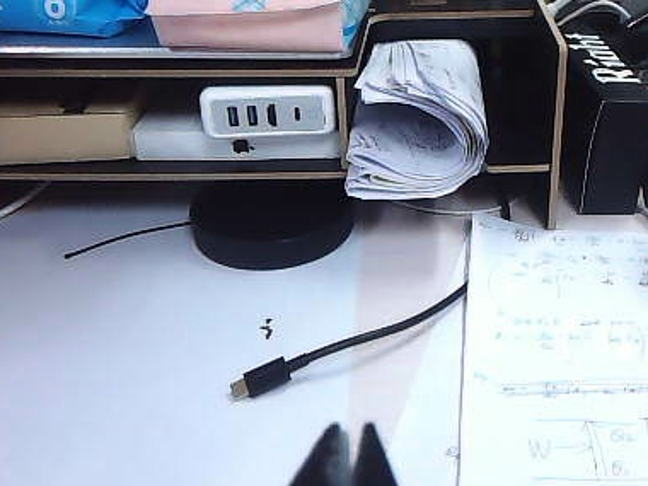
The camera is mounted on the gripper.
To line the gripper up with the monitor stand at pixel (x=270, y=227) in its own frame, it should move 9.0 cm left and 20.2 cm down.
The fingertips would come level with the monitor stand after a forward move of 29.2 cm.
